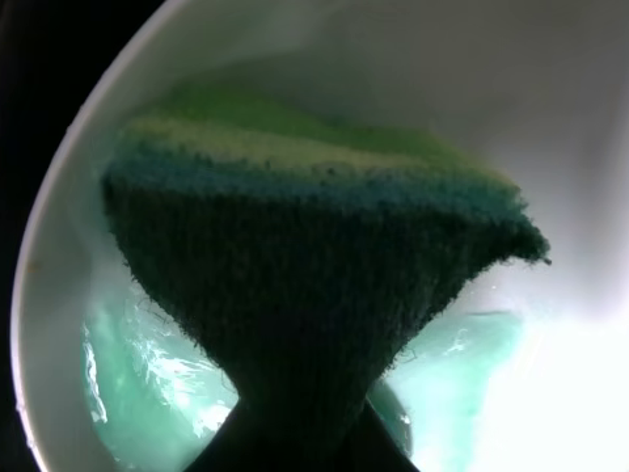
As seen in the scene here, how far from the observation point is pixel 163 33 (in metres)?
0.066

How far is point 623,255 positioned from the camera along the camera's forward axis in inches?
3.93

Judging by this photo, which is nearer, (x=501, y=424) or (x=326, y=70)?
(x=326, y=70)

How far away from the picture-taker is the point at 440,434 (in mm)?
115

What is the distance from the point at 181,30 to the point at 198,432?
89mm

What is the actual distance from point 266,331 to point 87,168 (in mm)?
42

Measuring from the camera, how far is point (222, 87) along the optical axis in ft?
0.247

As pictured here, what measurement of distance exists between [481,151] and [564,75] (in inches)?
0.78

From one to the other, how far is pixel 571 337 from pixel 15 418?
0.130 m

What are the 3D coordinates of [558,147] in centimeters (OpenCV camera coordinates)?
(5.0, -1.8, 8.8)

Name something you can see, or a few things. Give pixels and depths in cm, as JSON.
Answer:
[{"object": "green sponge", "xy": [313, 249], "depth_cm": 6.9}]

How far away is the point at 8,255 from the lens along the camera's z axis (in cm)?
7.5

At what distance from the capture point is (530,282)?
101 millimetres

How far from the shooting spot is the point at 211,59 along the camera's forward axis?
72 mm

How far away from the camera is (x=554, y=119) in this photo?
85 mm

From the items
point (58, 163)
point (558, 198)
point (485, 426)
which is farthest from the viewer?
point (485, 426)

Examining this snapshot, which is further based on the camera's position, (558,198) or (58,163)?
(558,198)

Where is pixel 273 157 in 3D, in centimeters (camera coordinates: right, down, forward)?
(-0.7, -1.3, 7.1)
